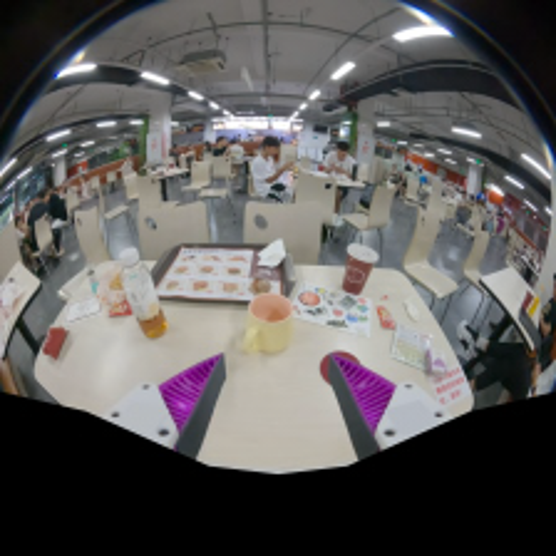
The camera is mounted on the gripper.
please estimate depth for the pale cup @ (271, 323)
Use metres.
0.378 metres
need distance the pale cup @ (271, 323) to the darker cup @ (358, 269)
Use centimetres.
29.6 centimetres
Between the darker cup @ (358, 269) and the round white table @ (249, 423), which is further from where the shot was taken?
The darker cup
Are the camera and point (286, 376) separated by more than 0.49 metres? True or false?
False
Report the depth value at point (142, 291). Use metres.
0.354 metres
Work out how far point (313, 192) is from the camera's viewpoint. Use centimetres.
175.5 centimetres
